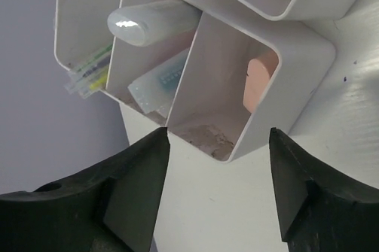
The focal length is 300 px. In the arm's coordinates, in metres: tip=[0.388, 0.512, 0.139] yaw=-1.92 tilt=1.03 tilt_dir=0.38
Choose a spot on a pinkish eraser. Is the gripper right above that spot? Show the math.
Pinkish eraser: pixel (257, 82)
Where the gripper would land: (328, 108)
Error right in the picture: about -0.023 m
Error up in the picture: about 0.022 m
Picture right, in the arm's axes = (cos(yaw), sin(yaw)) = (cos(-1.92), sin(-1.92)) = (-0.342, -0.940)
Picture up, in the arm's axes = (-sin(yaw), cos(yaw)) = (0.940, -0.342)
Move = error right * picture right + error up * picture up = -0.023 * (-0.342, -0.940) + 0.022 * (0.940, -0.342) = (0.029, 0.014) m
Target = tip + move = (0.388, 0.512) + (0.029, 0.014) = (0.417, 0.526) m
Distance to move = sqrt(0.029^2 + 0.014^2) = 0.032 m
Lined up (within 0.02 m)? 0.032 >= 0.02, so no
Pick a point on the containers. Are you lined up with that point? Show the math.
Containers: pixel (306, 52)
Where the gripper would land: (328, 108)
Error right in the picture: about 0.009 m (measured parallel to the ground, though from here the point appears left of the landing spot)
Error up in the picture: about 0.042 m
Picture right, in the arm's axes = (cos(yaw), sin(yaw)) = (cos(-1.92), sin(-1.92)) = (-0.342, -0.940)
Picture up, in the arm's axes = (-sin(yaw), cos(yaw)) = (0.940, -0.342)
Move = error right * picture right + error up * picture up = 0.009 * (-0.342, -0.940) + 0.042 * (0.940, -0.342) = (0.036, -0.023) m
Target = tip + move = (0.388, 0.512) + (0.036, -0.023) = (0.424, 0.489) m
Distance to move = sqrt(0.036^2 + (-0.023)^2) = 0.043 m
Lined up (within 0.02 m)? 0.043 >= 0.02, so no
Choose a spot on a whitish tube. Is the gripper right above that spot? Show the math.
Whitish tube: pixel (151, 22)
Where the gripper would land: (328, 108)
Error right in the picture: about -0.015 m
Error up in the picture: about 0.056 m
Picture right, in the arm's axes = (cos(yaw), sin(yaw)) = (cos(-1.92), sin(-1.92)) = (-0.342, -0.940)
Picture up, in the arm's axes = (-sin(yaw), cos(yaw)) = (0.940, -0.342)
Move = error right * picture right + error up * picture up = -0.015 * (-0.342, -0.940) + 0.056 * (0.940, -0.342) = (0.058, -0.005) m
Target = tip + move = (0.388, 0.512) + (0.058, -0.005) = (0.446, 0.507) m
Distance to move = sqrt(0.058^2 + (-0.005)^2) = 0.058 m
Lined up (within 0.02 m)? 0.058 >= 0.02, so no
